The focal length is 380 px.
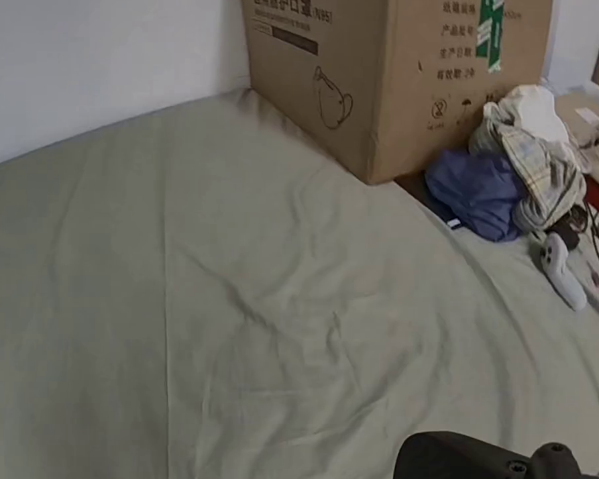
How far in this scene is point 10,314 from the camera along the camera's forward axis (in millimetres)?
456

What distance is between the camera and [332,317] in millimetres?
500

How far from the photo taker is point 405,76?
601mm

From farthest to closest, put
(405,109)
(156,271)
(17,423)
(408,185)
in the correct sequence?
(408,185), (405,109), (156,271), (17,423)

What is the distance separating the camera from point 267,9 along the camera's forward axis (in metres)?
0.829

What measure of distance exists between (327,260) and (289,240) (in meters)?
0.072

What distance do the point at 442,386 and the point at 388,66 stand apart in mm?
475

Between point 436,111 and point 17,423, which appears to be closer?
point 17,423

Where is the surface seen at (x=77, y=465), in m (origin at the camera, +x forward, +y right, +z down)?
(0.318, -0.234, 0.258)

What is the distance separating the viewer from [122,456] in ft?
1.105

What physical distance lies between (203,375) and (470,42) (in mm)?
716

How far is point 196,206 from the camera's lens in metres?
0.657

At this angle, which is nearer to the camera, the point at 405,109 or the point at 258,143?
the point at 405,109

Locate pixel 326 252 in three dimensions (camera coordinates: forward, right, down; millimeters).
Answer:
(588, 43, 19)

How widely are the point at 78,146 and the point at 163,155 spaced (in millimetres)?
282

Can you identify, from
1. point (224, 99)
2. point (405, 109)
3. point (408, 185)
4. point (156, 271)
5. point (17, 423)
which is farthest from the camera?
point (224, 99)

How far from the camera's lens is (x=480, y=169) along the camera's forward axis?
0.648 m

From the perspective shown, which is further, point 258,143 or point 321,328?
point 258,143

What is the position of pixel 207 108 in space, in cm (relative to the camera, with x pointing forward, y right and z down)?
(98.8, -24.1, -36.6)

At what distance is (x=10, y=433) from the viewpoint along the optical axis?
0.324 m

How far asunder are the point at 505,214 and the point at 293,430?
1.665 ft

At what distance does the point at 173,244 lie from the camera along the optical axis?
583 millimetres

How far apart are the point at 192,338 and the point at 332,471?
9.43 inches
